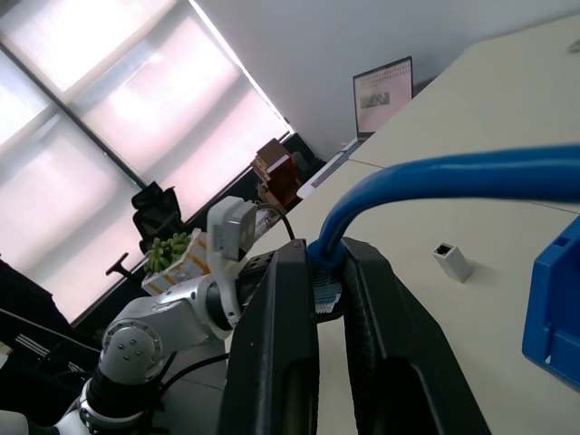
By what amount is the surface at <565, 376> deeper than the surface at <329, 276>?
(1) 4.0 in
(2) 2.1 in
(3) 1.1 in
(4) 0.6 in
1
Can you estimate how far the surface at <467, 53> is from the surface at <565, 376>?
(1) 57.2 in
(2) 29.3 in
2
From the camera's point of view, which is nearer: the surface at <467, 53> or the surface at <129, 419>?
(1) the surface at <467, 53>
(2) the surface at <129, 419>
2
Distance from the surface at <103, 375> to the surface at <246, 273>?
(1) 13.7 in
(2) 29.1 in
(3) 6.5 in
3
Give an estimate of the distance between the surface at <337, 254> and the surface at <329, 276>.
0.3 in.
For my depth test, please say which of the surface at <337, 254> and the surface at <246, 273> is the farther object.
(1) the surface at <246, 273>
(2) the surface at <337, 254>
1
